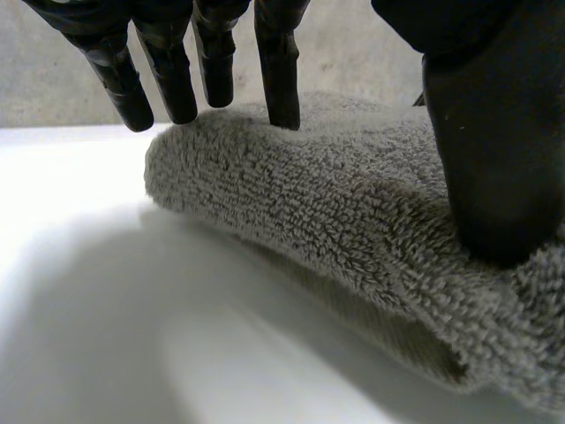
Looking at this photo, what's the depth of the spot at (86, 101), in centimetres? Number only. 52.6
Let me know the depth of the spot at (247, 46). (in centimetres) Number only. 63.0
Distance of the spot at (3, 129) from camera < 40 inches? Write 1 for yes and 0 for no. 1
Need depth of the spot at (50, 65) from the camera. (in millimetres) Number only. 487
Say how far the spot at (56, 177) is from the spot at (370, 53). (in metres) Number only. 0.716
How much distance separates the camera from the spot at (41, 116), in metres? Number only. 0.502
